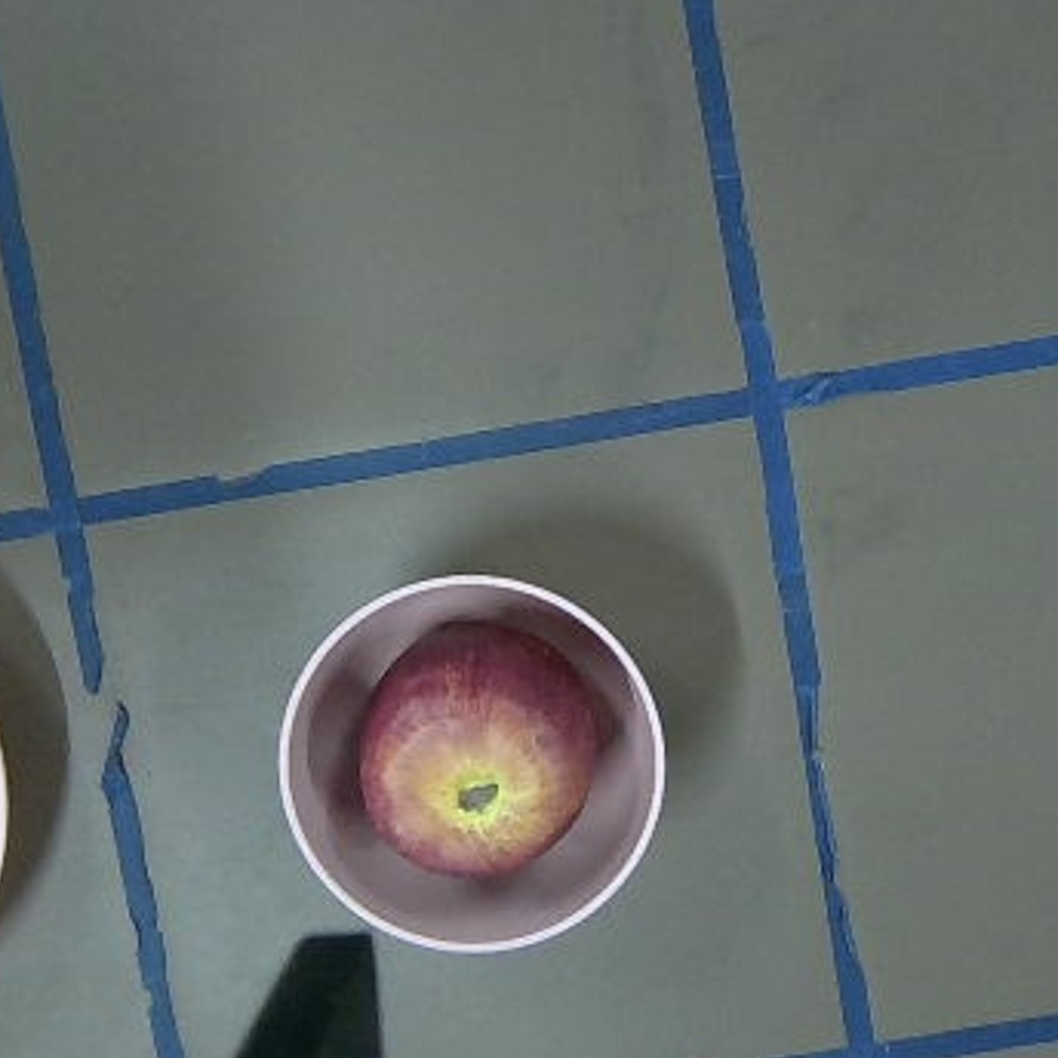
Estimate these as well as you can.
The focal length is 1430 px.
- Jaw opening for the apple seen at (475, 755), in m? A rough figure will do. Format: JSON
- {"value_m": 0.07}
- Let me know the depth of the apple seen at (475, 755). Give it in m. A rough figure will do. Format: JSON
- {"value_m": 0.44}
